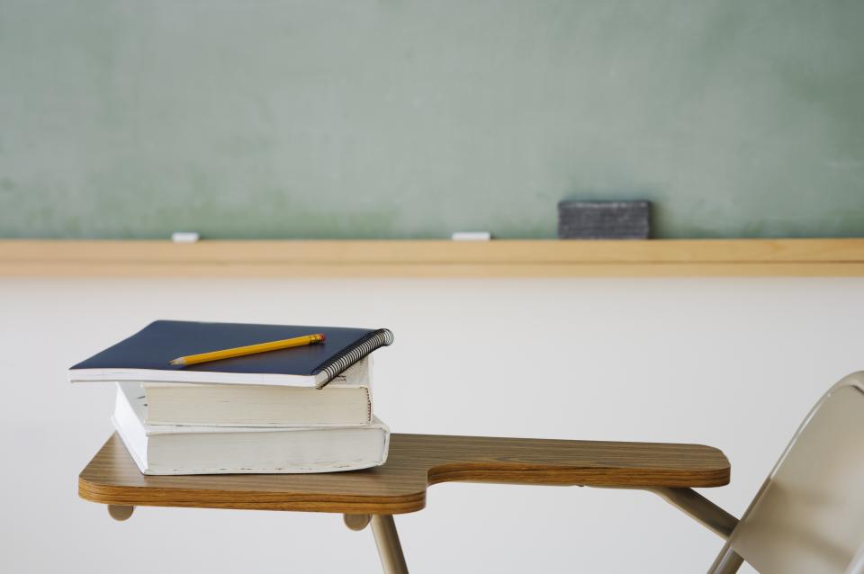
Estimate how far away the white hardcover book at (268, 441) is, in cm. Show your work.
Edges: (113, 422), (387, 459)
Actual span across the line of sight ≈ 25.9 cm
Apparent span = √((387 − 113)² + (459 − 422)²) = 276 px
Focal length ≈ 2040 px
Distance = focal length × actual span ÷ apparent span = 2040 × 25.9 ÷ 276 = 191.4 cm
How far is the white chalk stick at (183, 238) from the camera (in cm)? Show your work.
Edges: (171, 237), (200, 237)
Actual span across the line of sight ≈ 4.1 cm
Apparent span = 200 − 171 = 29 px
Distance = focal length × actual span ÷ apparent span = 2040 × 4.1 ÷ 29 = 288.4 cm
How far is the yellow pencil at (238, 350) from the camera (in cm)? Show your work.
Edges: (170, 364), (324, 337)
Actual span across the line of sight ≈ 14.8 cm
Apparent span = √((324 − 170)² + (364 − 337)²) = 156 px
Distance = focal length × actual span ÷ apparent span = 2040 × 14.8 ÷ 156 = 193.5 cm
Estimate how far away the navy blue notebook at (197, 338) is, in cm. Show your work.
Edges: (69, 376), (391, 333)
Actual span across the line of sight ≈ 30.5 cm
Apparent span = √((391 − 69)² + (376 − 333)²) = 325 px
Distance = focal length × actual span ÷ apparent span = 2040 × 30.5 ÷ 325 = 191.4 cm
